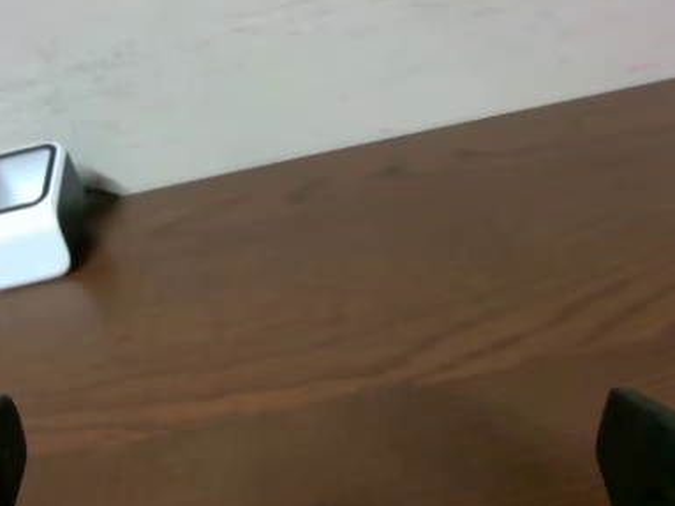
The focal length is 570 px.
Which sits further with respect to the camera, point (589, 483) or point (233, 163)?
point (233, 163)

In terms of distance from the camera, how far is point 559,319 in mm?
352

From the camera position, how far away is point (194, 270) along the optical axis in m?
0.461

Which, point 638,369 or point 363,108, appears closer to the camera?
point 638,369

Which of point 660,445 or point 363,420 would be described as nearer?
point 660,445

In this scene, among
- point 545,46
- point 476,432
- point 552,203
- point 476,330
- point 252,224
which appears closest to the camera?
point 476,432

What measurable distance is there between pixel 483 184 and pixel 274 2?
0.258 metres

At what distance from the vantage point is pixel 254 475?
0.292 m

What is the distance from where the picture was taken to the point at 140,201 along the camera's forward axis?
1.944ft

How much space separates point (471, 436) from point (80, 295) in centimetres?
32.9

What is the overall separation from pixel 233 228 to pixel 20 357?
199 millimetres

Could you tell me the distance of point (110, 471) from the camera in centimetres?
30.6

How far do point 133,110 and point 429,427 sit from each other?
0.434m

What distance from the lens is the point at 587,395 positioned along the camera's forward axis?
11.94 inches

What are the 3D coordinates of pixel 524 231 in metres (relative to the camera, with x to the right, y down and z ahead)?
(0.138, -0.016, 0.433)

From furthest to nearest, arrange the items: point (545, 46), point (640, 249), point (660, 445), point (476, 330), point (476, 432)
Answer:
point (545, 46), point (640, 249), point (476, 330), point (476, 432), point (660, 445)

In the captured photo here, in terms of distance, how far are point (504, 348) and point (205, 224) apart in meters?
0.299

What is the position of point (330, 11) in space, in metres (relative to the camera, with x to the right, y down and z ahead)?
(-0.007, -0.231, 0.541)

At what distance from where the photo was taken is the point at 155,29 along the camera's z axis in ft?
1.727

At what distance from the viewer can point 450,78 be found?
1.939 ft

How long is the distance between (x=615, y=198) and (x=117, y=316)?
0.393m

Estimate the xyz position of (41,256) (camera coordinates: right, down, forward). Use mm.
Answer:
(-250, 3, 467)

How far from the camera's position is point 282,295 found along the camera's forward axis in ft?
1.359
